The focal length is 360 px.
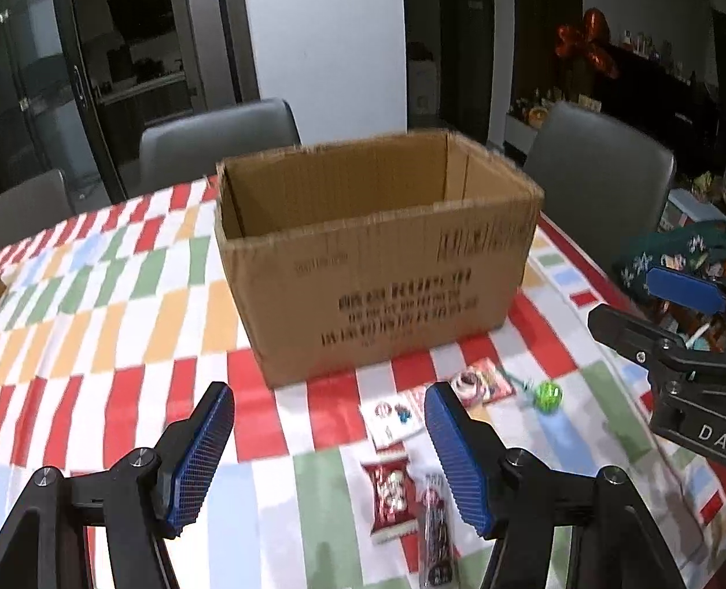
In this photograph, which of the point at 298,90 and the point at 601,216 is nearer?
the point at 601,216

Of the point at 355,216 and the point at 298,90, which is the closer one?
the point at 355,216

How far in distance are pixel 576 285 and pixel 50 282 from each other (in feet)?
2.51

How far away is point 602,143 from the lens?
614 millimetres

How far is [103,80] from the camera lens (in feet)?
7.68

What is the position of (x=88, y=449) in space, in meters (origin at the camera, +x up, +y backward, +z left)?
(-0.145, -0.231, 0.248)

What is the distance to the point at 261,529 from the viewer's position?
0.20m

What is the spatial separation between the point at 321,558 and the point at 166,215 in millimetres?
552

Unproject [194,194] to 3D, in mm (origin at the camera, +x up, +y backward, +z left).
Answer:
(184, -577, 304)

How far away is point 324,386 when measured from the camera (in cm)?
29.5

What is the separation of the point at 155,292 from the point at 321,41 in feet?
3.86

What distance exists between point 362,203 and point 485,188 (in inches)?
4.89

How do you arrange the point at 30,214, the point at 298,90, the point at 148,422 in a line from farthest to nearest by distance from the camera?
the point at 298,90 > the point at 30,214 > the point at 148,422

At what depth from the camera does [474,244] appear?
0.784 feet

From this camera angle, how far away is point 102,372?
296 millimetres

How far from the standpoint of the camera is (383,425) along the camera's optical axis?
0.855 feet

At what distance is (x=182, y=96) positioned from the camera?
8.354ft

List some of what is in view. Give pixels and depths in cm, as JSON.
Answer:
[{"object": "red packet", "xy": [393, 499], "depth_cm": 20.7}, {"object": "green lollipop", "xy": [546, 396], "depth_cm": 25.6}, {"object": "open cardboard box", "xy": [380, 262], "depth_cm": 22.6}, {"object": "dark bar", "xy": [436, 540], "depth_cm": 18.7}, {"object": "pink packet", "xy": [484, 386], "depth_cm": 27.9}, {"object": "white packet", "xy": [391, 421], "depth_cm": 26.2}]
